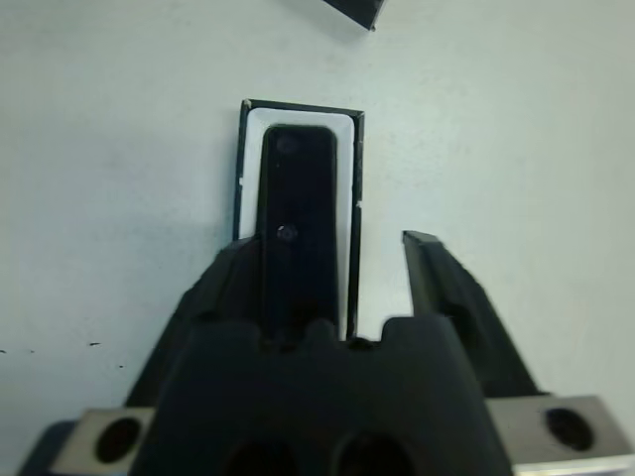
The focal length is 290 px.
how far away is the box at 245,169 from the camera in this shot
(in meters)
0.117
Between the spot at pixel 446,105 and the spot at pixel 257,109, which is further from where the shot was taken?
spot at pixel 446,105
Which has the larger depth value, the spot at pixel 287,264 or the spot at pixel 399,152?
spot at pixel 399,152
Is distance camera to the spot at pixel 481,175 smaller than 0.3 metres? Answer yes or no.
yes
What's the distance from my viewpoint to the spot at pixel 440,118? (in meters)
0.153
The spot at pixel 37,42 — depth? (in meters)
0.119
